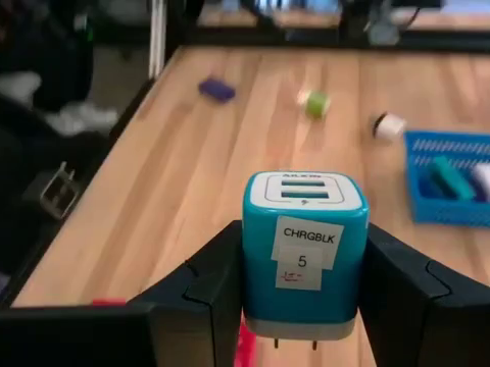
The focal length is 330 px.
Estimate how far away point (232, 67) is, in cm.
63.9
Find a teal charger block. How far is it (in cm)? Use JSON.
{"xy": [305, 207], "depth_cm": 8.3}
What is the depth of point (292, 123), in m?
0.524
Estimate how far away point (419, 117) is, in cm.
51.9
